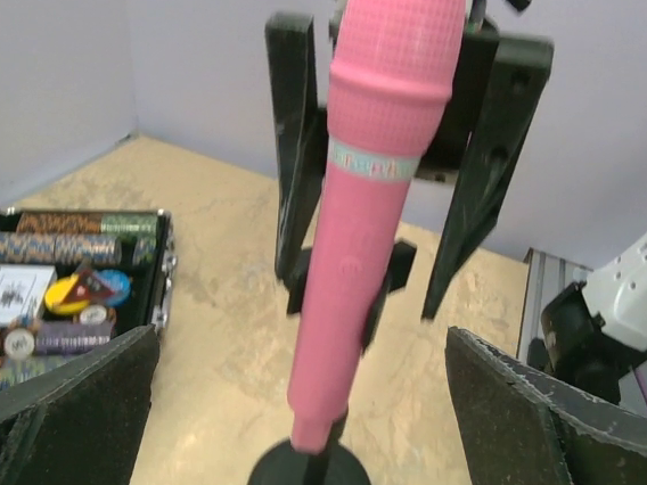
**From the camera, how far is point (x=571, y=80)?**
approximately 0.609 m

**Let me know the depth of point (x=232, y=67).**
approximately 0.793 m

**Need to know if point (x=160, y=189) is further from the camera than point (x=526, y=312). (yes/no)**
yes

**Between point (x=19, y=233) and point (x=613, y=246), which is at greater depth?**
point (x=613, y=246)

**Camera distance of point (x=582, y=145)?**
approximately 0.641 m

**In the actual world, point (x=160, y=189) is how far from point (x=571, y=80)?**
approximately 0.598 m

